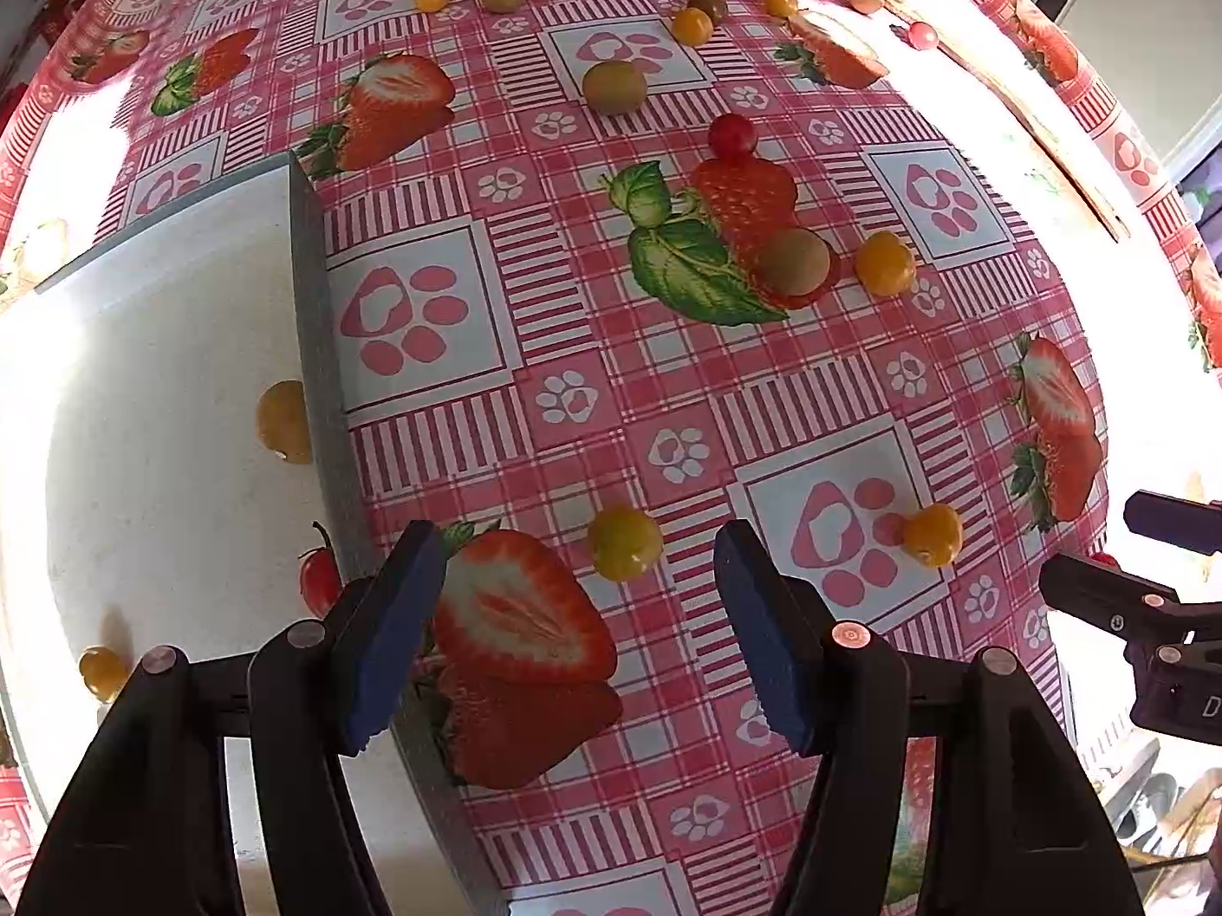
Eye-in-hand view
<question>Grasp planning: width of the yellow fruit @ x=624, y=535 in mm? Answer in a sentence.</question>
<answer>The real width of the yellow fruit @ x=624, y=535 is roughly 21 mm.</answer>
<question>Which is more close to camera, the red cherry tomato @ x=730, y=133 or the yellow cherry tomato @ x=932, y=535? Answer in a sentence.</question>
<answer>For the red cherry tomato @ x=730, y=133 versus the yellow cherry tomato @ x=932, y=535, closer to the camera is the yellow cherry tomato.</answer>
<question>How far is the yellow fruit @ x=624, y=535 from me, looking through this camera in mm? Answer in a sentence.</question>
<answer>The yellow fruit @ x=624, y=535 appears at a camera distance of 148 mm.</answer>
